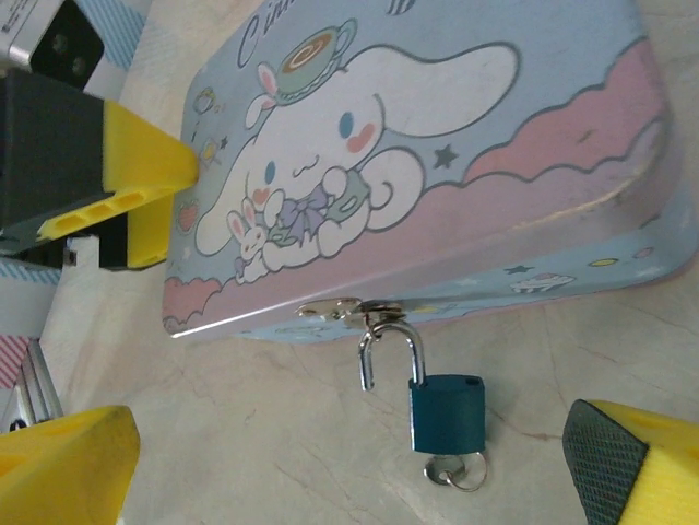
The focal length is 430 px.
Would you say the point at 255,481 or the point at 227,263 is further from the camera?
the point at 255,481

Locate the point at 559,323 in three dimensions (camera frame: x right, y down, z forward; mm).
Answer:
(71, 19, 140)

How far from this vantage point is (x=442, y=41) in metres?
0.102

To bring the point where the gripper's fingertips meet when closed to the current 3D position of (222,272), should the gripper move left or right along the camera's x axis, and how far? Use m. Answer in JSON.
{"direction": "left", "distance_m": 0.044}

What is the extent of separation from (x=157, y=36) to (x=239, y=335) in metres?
0.536

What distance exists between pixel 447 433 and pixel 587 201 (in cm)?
9.4

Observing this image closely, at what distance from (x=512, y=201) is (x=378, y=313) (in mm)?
58

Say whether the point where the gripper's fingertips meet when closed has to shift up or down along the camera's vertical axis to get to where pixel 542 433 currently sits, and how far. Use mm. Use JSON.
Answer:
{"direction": "down", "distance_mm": 19}

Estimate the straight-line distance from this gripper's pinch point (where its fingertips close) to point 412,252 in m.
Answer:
0.040

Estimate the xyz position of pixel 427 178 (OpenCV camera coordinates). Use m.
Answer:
(0.019, -0.019, 0.097)

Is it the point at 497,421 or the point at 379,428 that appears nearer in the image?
the point at 497,421

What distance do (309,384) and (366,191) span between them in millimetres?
133

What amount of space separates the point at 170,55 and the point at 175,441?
0.417m

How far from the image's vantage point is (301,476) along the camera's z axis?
203 mm

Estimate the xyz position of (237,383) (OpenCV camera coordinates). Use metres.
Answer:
(-0.064, 0.071, 0.256)

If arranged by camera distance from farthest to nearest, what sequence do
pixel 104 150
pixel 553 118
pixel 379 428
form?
pixel 379 428 → pixel 104 150 → pixel 553 118

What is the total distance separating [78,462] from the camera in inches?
2.98

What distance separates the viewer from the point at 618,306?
0.129m

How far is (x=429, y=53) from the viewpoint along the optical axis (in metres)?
0.104

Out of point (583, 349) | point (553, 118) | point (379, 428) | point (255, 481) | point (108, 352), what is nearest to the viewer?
point (553, 118)

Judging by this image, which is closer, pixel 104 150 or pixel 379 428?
pixel 104 150

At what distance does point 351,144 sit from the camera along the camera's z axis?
116 millimetres

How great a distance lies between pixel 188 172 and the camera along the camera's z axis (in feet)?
0.575

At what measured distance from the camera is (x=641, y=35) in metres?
0.072

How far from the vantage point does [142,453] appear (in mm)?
320

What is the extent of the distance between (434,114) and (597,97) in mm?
35

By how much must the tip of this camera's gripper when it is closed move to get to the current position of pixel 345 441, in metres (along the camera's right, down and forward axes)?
(-0.001, 0.043, 0.097)
